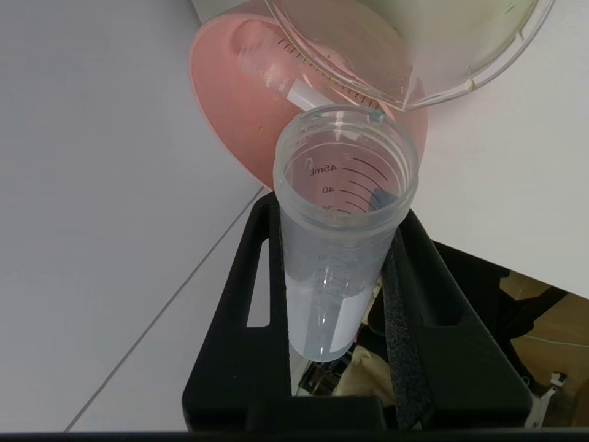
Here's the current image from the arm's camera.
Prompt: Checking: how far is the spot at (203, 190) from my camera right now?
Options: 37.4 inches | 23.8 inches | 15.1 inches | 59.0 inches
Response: 15.1 inches

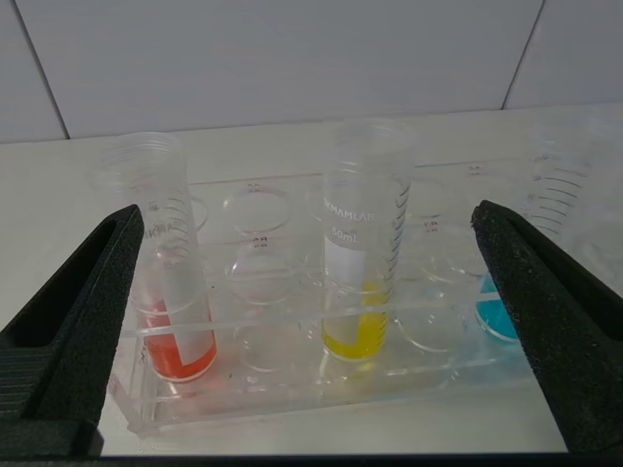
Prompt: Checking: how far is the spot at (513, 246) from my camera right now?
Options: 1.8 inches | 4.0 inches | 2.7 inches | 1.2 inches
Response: 4.0 inches

